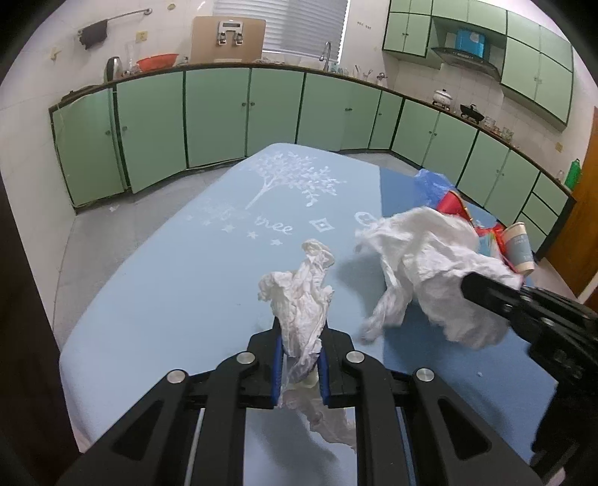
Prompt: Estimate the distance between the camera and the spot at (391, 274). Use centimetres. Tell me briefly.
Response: Roughly 17.0 centimeters from the viewpoint.

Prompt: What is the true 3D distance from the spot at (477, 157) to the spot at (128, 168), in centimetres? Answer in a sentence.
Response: It comes to 270.9 centimeters.

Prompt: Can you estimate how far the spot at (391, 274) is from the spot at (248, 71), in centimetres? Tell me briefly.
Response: Roughly 152.9 centimeters in a straight line.

